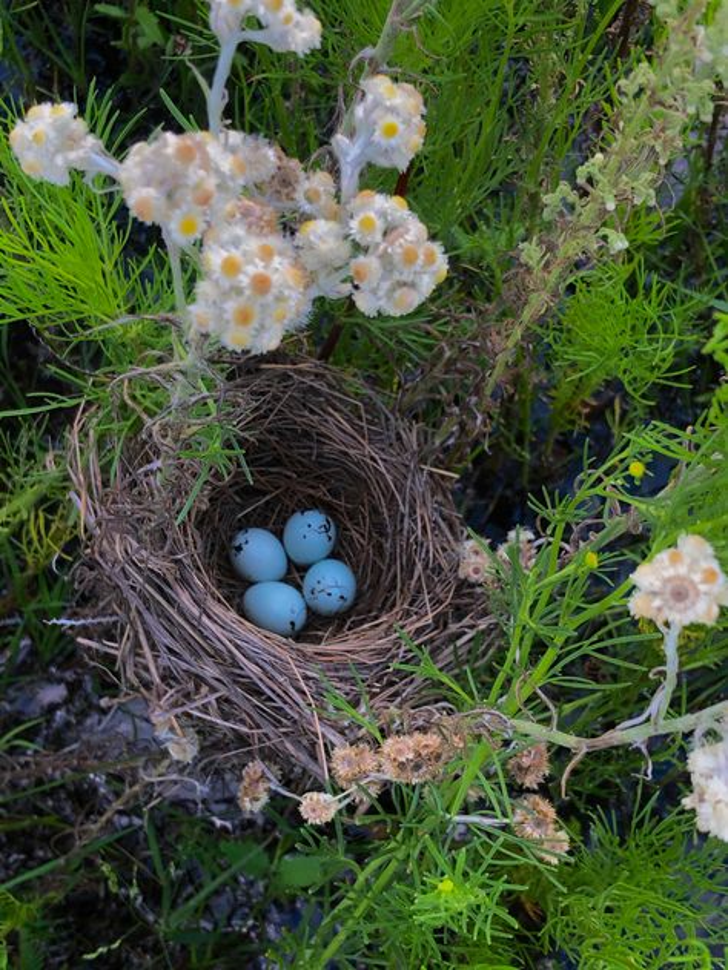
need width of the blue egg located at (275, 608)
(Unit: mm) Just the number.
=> 18
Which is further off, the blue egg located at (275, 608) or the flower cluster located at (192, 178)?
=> blue egg
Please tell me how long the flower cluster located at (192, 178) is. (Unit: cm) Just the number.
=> 3.8
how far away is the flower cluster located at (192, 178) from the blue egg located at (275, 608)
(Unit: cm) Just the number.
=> 23.2
